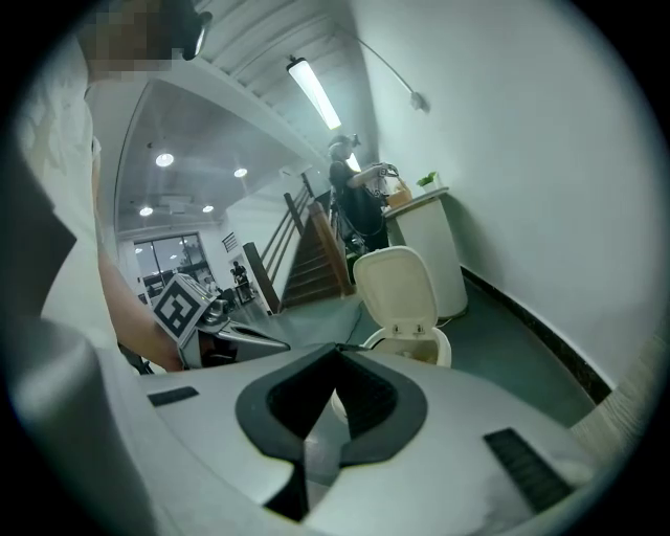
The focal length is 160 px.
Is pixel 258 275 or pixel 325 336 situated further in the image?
pixel 258 275

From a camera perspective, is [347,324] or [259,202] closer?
[347,324]

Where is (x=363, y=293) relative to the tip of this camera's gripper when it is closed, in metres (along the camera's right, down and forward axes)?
(0.088, 0.026, 0.326)

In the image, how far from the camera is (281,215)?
12.682 feet

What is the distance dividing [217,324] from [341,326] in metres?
1.359

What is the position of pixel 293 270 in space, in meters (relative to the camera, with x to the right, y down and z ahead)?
(-0.885, 0.111, 3.337)

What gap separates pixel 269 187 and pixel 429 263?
4.303 metres

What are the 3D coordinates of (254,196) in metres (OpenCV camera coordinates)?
(-1.830, -1.589, 3.234)

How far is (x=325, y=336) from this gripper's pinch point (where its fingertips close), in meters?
1.394

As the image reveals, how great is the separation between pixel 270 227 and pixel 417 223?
3.184 meters

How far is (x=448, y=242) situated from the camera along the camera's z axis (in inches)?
31.84

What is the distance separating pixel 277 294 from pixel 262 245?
1.004 meters

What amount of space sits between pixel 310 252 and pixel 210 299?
3.331 metres

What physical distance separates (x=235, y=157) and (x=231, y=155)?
10.4cm

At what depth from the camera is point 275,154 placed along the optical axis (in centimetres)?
320.1

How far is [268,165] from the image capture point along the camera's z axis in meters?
3.453

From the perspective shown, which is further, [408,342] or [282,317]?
[282,317]

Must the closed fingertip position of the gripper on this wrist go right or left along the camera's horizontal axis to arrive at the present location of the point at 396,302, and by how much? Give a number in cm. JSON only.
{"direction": "right", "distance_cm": 16.9}

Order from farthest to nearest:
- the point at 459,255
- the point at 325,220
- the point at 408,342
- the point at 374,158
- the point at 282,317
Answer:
the point at 374,158 > the point at 282,317 > the point at 325,220 > the point at 459,255 > the point at 408,342

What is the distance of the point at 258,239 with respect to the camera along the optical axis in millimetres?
2873

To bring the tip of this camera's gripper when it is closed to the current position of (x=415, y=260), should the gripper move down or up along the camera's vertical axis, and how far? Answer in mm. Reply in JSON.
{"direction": "up", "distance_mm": 65}

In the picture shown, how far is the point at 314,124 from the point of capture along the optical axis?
2.110 m

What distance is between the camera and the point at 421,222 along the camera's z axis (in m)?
0.827

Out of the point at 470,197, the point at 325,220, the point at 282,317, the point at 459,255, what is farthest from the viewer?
the point at 282,317

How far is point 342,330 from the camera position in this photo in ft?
4.424

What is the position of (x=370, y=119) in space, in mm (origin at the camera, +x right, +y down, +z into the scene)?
(620, -2558, 2155)

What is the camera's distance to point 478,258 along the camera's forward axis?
89.1cm
